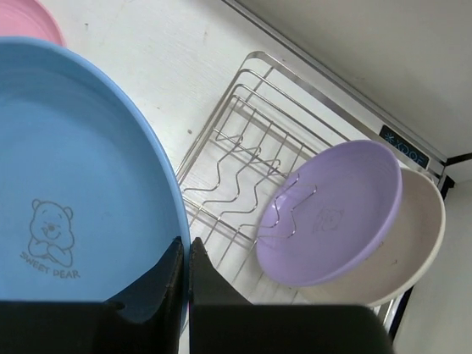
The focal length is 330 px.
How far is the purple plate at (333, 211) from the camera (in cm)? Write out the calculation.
True span ≈ 18.8 cm
Edges: (263, 268), (396, 162)
Apparent span = √((396 − 263)² + (268 − 162)²) = 170 px
Distance = focal length × true span / apparent span = 330 × 18.8 / 170 = 36.5 cm
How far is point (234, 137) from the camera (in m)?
0.491
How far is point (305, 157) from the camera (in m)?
0.515
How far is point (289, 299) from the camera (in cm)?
48.6
